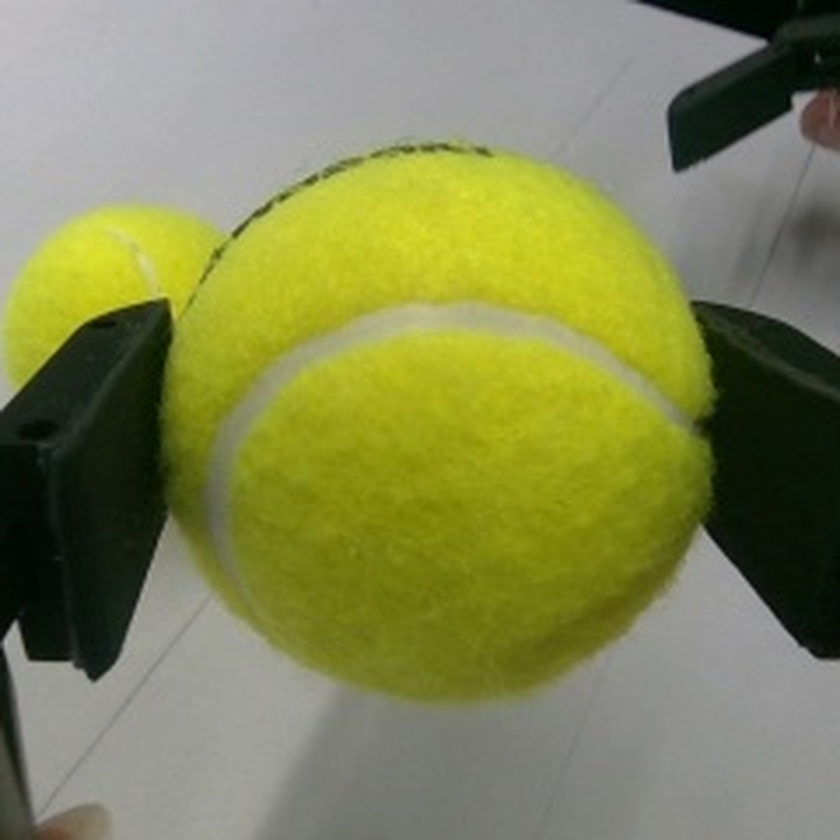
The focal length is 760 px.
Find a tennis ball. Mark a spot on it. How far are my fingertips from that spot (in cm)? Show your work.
Where the fingertips would meet: at (411, 387), depth ~ 10.8 cm
Tennis ball: at (435, 397), depth ~ 7.5 cm
Forward = object depth - fingertip depth = 7.5 - 10.8 = -3.3 cm
Right of the fingertips ~ 0.1 cm
Down from the fingertips ~ 0.2 cm
Straight-line distance = sqrt(forward**2 + right**2 + down**2) = sqrt((-3.3)**2 + 0.1**2 + 0.2**2) = 3.3 cm
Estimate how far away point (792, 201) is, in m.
0.314
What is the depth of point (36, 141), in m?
0.293
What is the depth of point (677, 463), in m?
0.084
